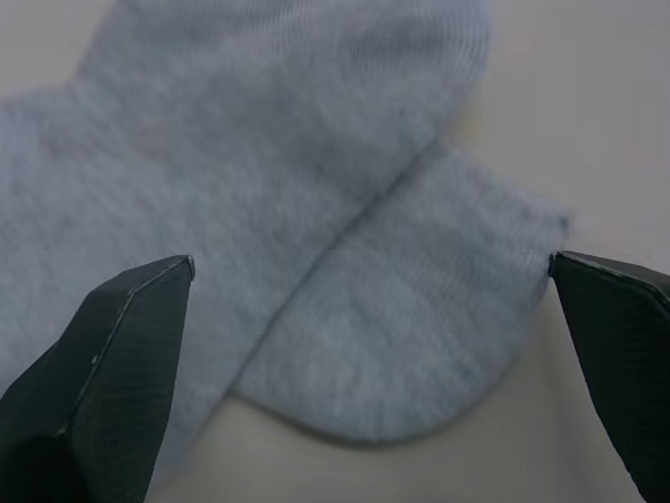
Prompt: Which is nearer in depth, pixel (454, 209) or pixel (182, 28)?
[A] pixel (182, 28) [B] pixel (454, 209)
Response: [B] pixel (454, 209)

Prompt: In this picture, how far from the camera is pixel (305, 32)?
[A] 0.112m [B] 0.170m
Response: [A] 0.112m

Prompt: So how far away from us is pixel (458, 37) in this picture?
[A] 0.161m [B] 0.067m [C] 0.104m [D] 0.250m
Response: [C] 0.104m

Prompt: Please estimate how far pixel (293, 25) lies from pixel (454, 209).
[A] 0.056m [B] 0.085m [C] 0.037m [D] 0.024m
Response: [A] 0.056m

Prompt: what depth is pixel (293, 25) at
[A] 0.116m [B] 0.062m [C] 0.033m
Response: [A] 0.116m

